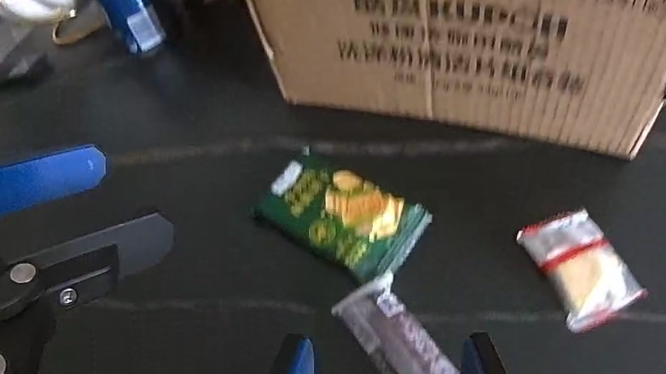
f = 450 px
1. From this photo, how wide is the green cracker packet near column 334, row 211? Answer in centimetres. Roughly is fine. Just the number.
5
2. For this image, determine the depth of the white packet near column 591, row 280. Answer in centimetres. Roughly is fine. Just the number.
20
